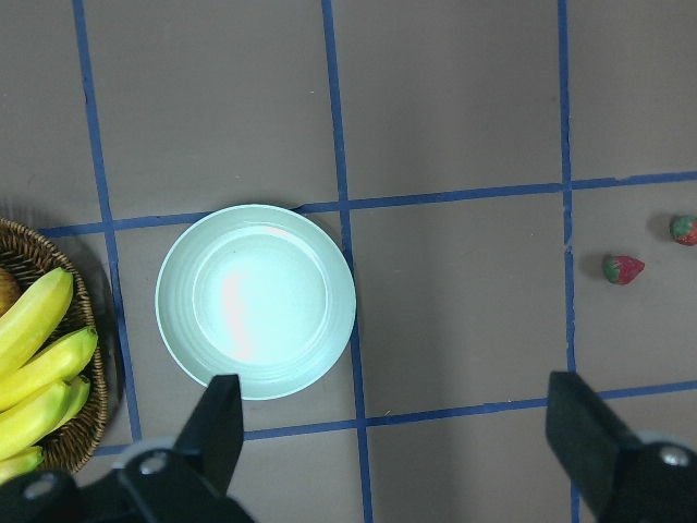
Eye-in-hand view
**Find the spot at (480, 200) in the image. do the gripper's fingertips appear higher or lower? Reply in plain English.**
In the image, the gripper's fingertips appear lower than the spot at (480, 200).

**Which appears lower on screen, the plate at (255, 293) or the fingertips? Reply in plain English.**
The fingertips are lower in the picture.

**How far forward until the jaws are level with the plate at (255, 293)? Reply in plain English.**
Counting only the direction the gripper points, the plate at (255, 293) is ahead of the jaw tips by 35.2 centimeters.

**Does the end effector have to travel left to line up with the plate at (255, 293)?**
yes

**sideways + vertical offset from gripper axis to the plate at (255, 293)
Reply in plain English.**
To center the plate at (255, 293) on the tool axis, the gripper moves 12.3 centimeters left and 7.0 centimeters down.

